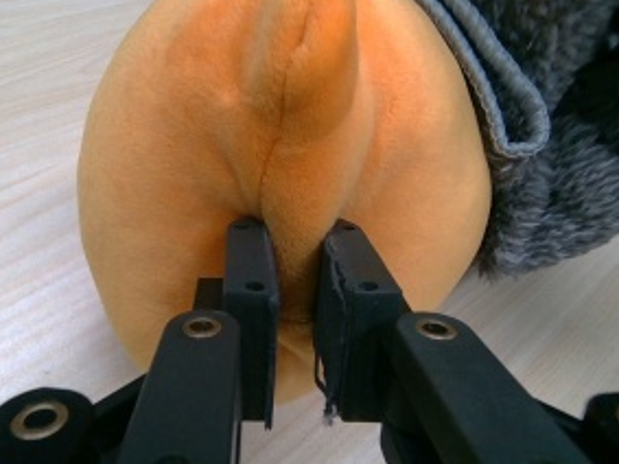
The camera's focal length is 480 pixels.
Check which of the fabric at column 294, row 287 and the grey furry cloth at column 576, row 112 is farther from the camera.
The grey furry cloth
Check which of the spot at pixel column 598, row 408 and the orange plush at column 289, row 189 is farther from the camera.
The orange plush at column 289, row 189
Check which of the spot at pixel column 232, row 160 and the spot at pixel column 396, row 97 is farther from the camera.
The spot at pixel column 396, row 97
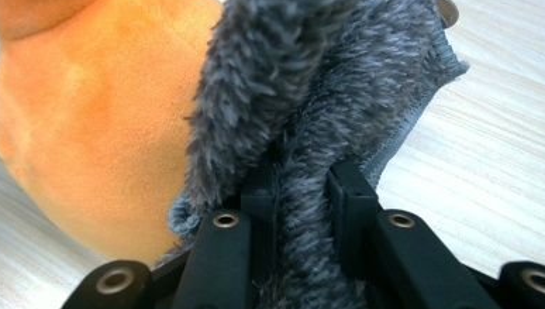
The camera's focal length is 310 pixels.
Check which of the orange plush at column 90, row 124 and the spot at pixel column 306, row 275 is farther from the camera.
The orange plush at column 90, row 124
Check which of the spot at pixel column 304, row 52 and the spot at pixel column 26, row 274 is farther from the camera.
The spot at pixel column 26, row 274
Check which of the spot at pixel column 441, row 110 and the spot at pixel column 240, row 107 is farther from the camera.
The spot at pixel column 441, row 110
